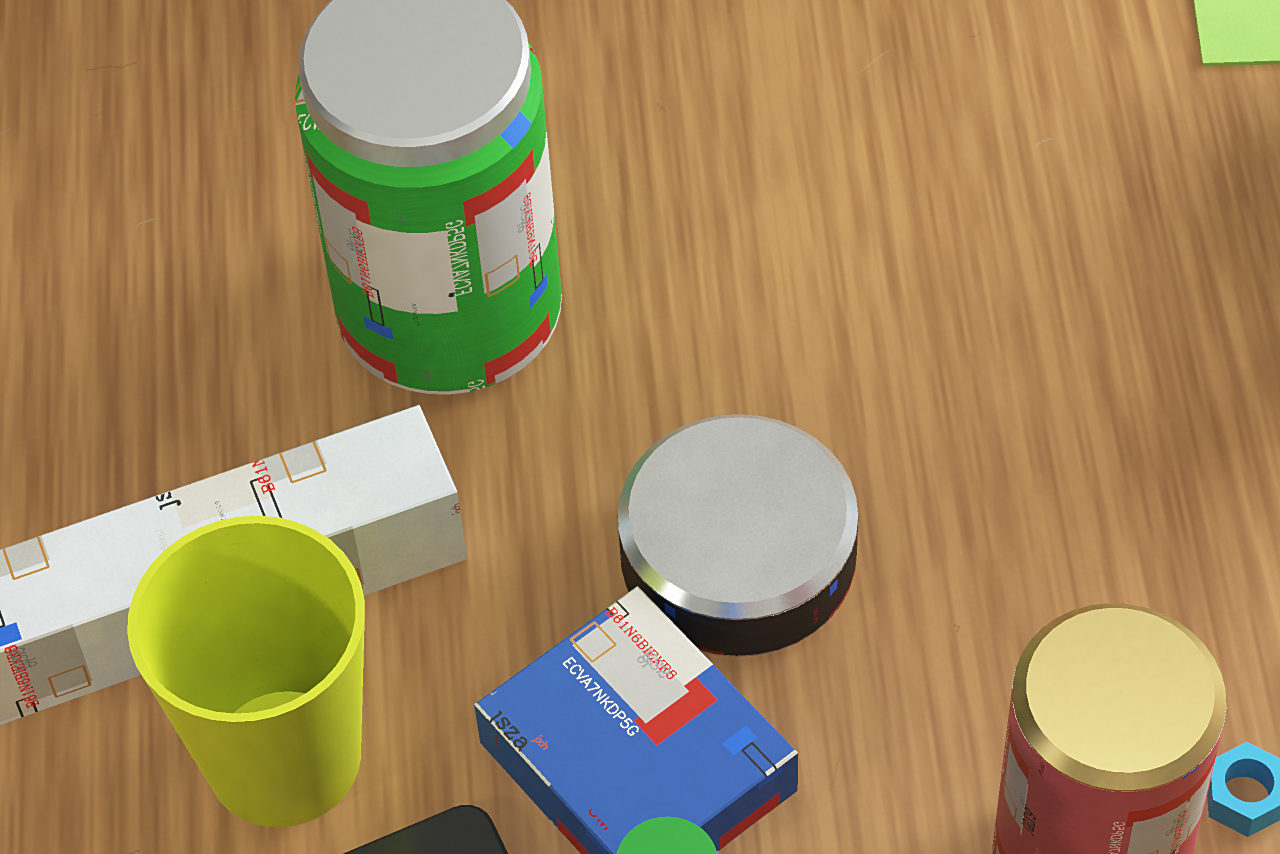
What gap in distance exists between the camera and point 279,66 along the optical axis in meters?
1.33

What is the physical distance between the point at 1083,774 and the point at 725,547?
193 millimetres

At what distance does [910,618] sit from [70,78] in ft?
1.36

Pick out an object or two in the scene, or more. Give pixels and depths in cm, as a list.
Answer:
- nut (1238,809): 112.0 cm
- can (740,533): 116.2 cm

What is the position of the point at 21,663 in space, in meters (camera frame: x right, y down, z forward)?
(-0.213, 0.082, 1.143)

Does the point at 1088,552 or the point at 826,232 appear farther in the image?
the point at 826,232

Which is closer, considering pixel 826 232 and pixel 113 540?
pixel 113 540

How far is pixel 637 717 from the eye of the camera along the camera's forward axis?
1.13m

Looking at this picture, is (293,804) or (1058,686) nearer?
(1058,686)

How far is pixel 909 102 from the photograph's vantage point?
1.31 meters

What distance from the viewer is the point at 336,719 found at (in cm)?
108.9

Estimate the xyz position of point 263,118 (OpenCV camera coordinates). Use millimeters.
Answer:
(-150, -123, 1317)

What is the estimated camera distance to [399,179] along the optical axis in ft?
3.70

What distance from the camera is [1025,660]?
1033mm

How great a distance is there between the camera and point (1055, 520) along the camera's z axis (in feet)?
3.94

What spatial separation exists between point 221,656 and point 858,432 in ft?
0.83

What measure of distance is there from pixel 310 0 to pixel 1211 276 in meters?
0.38

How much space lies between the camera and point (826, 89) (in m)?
1.31
